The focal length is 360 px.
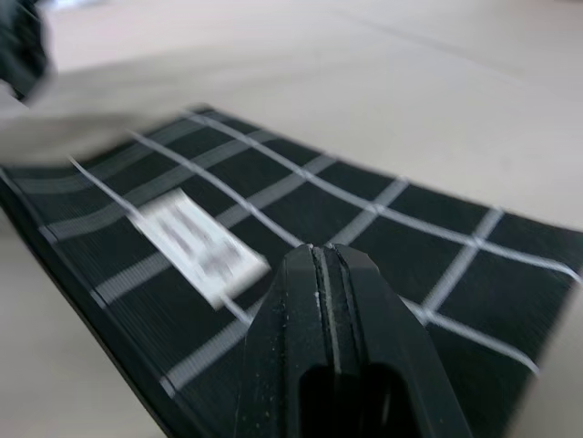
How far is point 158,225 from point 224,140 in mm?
76

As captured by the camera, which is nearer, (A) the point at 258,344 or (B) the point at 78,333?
(A) the point at 258,344

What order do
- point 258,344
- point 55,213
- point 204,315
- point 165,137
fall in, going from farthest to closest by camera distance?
point 165,137, point 55,213, point 204,315, point 258,344

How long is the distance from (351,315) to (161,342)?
0.07 meters

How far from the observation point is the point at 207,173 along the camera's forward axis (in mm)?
196

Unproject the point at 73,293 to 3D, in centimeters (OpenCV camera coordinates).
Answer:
(-8.2, 2.9, 13.8)

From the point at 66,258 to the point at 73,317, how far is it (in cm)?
2.3

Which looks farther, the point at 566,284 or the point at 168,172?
the point at 168,172

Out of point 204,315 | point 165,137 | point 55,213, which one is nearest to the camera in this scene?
point 204,315

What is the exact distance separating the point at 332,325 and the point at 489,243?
0.10m

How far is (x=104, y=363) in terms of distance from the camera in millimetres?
122

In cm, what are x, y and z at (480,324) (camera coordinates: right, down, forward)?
(5.7, 3.1, 10.5)

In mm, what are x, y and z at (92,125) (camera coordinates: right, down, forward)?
(-134, -64, 249)

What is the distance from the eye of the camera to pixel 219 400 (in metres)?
0.10

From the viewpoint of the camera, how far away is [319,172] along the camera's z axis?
0.617 feet

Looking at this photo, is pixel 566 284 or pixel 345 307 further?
pixel 566 284

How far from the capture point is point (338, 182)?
7.11 inches

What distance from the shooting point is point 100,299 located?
0.13 meters

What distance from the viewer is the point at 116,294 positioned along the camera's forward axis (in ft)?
0.42

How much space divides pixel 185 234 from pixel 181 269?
0.02 metres

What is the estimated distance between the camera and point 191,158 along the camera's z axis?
20.9 centimetres

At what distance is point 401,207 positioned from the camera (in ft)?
0.53

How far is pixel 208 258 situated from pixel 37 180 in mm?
127
